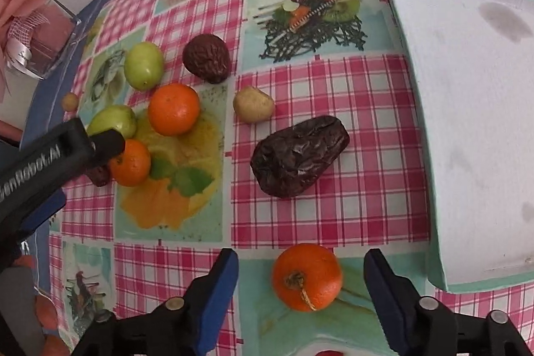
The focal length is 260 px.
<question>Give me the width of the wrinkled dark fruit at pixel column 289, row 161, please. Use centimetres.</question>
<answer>It measures about 3.3 centimetres.</answer>
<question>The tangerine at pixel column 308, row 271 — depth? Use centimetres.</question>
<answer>11.5 centimetres.</answer>
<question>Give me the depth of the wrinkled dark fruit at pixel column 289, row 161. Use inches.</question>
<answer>Somewhere near 4.8 inches.</answer>
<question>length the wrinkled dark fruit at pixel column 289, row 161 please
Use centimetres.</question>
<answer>Around 5.4 centimetres long.</answer>
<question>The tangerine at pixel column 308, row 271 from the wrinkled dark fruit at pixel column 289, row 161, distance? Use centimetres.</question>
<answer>About 5.2 centimetres apart.</answer>
